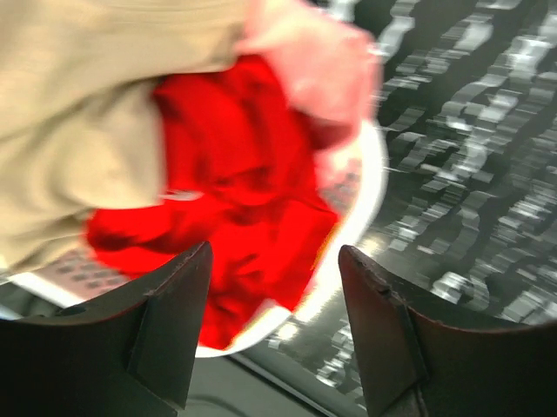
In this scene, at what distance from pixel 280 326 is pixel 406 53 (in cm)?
30.3

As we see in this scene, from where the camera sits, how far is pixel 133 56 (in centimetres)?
16.2

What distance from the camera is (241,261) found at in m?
0.26

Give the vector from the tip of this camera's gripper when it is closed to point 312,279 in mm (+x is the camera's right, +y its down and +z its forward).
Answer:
(27, 32, 109)

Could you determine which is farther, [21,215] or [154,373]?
[21,215]

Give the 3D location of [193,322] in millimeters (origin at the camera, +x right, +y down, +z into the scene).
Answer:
(-31, 40, 122)

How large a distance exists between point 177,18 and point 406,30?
22.3 cm

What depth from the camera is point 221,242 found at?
9.84 inches

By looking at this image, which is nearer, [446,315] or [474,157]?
[446,315]

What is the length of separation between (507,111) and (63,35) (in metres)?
0.38

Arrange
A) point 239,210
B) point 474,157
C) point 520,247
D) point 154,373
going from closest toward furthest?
point 154,373, point 239,210, point 474,157, point 520,247

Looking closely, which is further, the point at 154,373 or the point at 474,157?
the point at 474,157

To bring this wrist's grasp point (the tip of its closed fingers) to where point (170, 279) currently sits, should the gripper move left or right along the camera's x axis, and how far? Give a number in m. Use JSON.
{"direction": "left", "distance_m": 0.031}

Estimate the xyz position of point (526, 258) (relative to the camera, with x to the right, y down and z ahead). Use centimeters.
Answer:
(28.9, 5.5, 39.3)

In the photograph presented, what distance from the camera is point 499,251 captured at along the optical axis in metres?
0.39

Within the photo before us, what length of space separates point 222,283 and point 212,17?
0.19m

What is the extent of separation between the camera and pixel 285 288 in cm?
26.0

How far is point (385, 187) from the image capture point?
343 mm

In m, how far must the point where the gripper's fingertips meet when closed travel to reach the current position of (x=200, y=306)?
0.04

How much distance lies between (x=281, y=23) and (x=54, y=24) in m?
0.11

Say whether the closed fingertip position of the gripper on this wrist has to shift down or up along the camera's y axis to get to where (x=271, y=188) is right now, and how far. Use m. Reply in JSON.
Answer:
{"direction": "up", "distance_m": 0.035}

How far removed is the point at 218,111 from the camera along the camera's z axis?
190 mm

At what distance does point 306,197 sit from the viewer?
9.51 inches

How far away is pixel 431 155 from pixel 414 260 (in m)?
0.12

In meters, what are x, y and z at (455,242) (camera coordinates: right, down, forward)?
(0.195, 0.034, 0.374)

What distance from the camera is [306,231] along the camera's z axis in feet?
0.82

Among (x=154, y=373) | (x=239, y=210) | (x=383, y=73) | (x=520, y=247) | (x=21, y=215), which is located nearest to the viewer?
(x=154, y=373)
